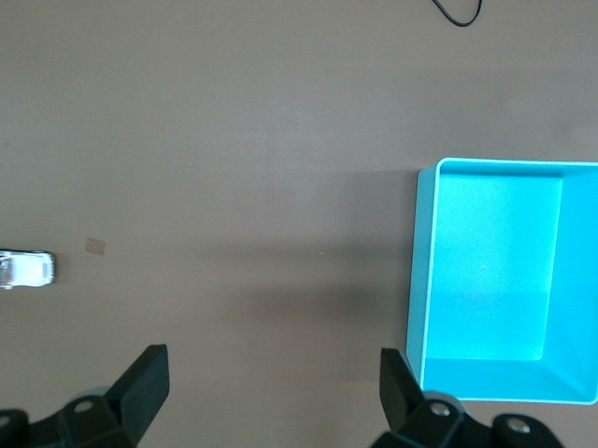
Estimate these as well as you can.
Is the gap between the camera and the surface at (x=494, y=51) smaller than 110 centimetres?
yes

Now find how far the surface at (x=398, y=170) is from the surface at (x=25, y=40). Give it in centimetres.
The distance separating the surface at (x=25, y=40) and the surface at (x=398, y=170) is roughly 58.5 centimetres.

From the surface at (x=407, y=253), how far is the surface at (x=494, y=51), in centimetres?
As the crow flies, the surface at (x=407, y=253) to the surface at (x=494, y=51) is 32.4 centimetres.

